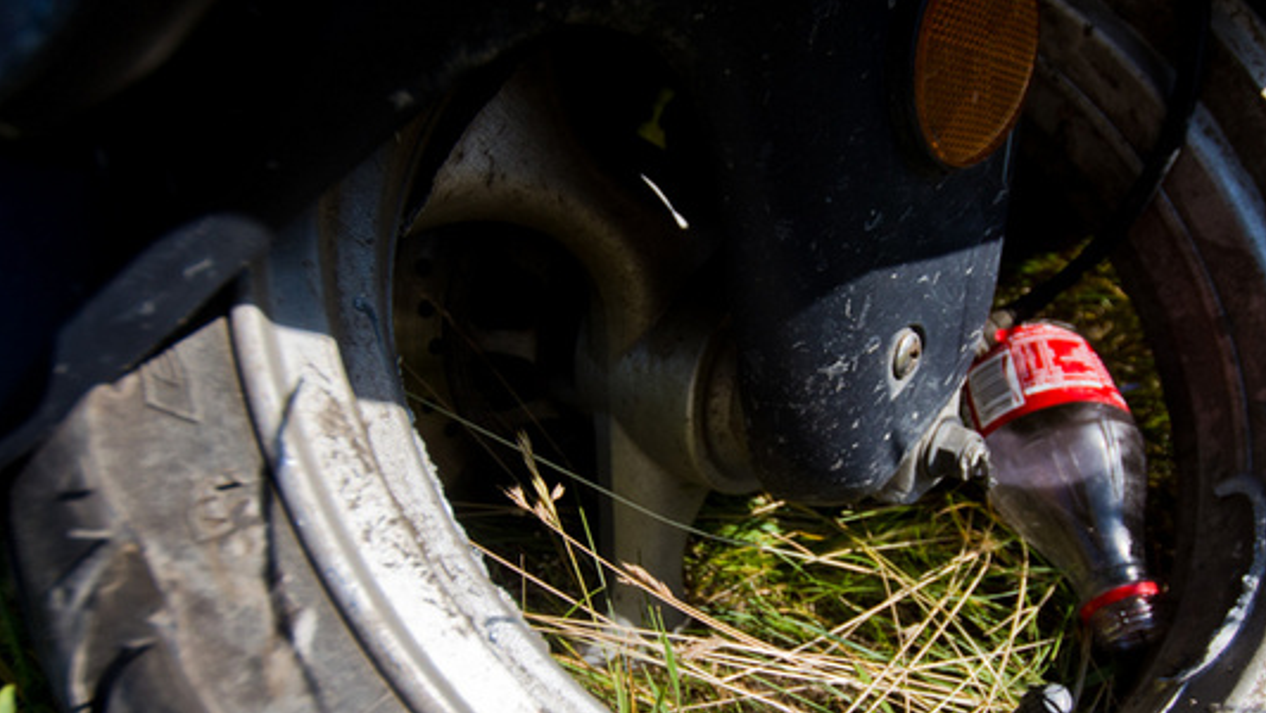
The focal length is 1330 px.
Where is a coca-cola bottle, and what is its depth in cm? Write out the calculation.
Location: (1070, 474)
Opposite edges: (1015, 326), (1134, 666)
Size in pixels = √((1134 − 1015)² + (666 − 326)²) = 360 px
Actual size ≈ 13.9 cm
Distance from the camera = focal length × actual size ÷ size in pixels = 1330 × 13.9 ÷ 360 = 51.4 cm
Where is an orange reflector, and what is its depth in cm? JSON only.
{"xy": [975, 51], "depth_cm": 37.2}
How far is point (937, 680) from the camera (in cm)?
49.7
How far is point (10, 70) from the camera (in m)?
0.23
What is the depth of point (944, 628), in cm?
51.2
